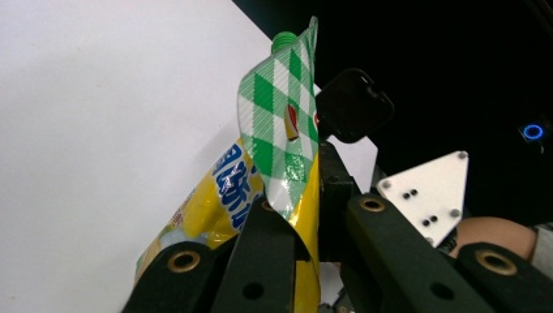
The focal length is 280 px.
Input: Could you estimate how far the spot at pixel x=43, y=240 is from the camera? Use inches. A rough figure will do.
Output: It's roughly 8 in from the lens.
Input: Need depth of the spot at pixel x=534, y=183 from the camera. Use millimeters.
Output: About 1106 mm.
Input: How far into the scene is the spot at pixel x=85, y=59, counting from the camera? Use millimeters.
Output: The camera is 286 mm from the spot at pixel x=85, y=59.
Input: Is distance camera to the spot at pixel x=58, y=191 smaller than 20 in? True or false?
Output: True
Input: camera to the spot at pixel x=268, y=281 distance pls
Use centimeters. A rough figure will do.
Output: About 5 cm from the camera.
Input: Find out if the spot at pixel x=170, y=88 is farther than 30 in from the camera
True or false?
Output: False
